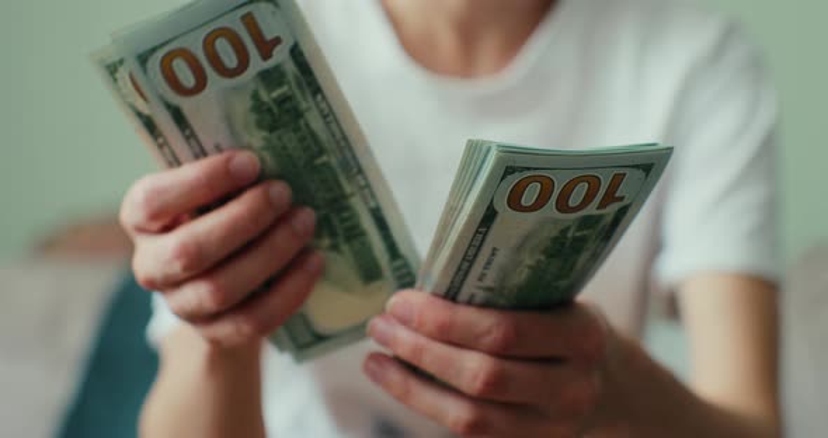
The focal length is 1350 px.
the hundred dollar bill @ [536, 222] width: 0.063 m
the hundred dollar bill @ [536, 222] observed depth: 0.501 m
